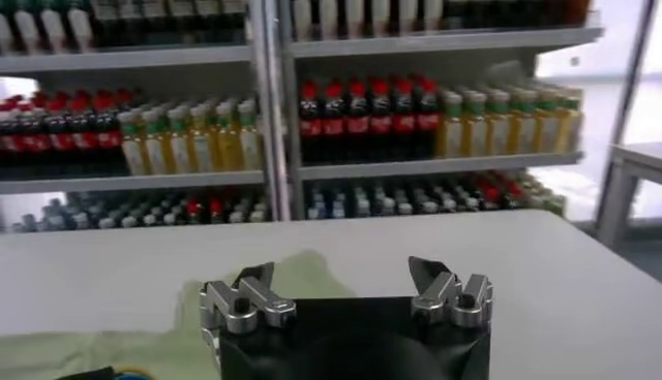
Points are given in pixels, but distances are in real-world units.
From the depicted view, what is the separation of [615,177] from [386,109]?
66.1cm

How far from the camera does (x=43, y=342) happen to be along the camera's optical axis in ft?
1.09

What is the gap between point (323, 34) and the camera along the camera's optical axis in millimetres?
987

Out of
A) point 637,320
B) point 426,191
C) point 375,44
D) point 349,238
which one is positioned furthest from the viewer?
point 426,191

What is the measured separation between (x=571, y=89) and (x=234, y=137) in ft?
3.40

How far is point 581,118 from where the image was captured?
1.04m

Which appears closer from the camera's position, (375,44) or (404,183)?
(375,44)

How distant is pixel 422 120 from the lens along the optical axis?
1.04 m

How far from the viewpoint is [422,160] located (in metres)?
1.05

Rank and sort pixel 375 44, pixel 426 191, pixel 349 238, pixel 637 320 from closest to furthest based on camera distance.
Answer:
pixel 637 320
pixel 349 238
pixel 375 44
pixel 426 191

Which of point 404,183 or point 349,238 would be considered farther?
point 404,183

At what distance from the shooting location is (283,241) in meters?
0.49

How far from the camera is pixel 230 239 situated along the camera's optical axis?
507mm

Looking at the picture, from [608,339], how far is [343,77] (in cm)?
115.6

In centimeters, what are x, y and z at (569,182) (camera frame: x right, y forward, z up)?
(110.8, 161.0, 5.6)

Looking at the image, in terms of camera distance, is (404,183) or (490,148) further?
(404,183)

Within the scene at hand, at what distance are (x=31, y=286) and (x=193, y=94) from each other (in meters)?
1.04

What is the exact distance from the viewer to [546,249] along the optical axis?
0.45m

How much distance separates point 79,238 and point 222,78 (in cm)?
91.8

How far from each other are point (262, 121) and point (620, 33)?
152.0 centimetres

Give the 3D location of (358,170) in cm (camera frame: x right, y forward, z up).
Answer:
(7.2, 105.5, 7.1)

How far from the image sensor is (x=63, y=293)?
40.2 centimetres

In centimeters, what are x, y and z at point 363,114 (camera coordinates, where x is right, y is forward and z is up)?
(8.6, 103.4, 24.1)
